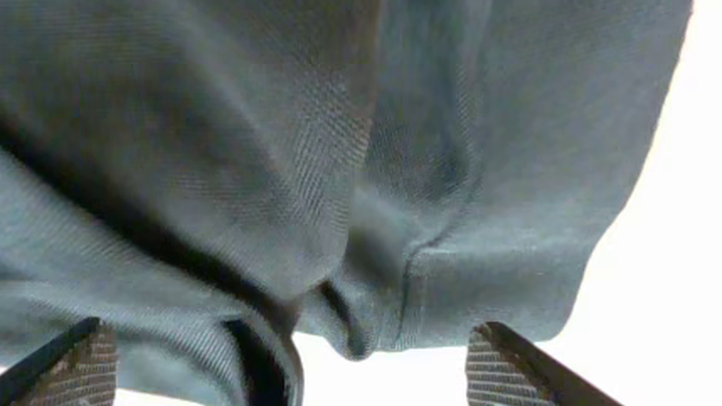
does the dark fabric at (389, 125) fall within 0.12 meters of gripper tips yes
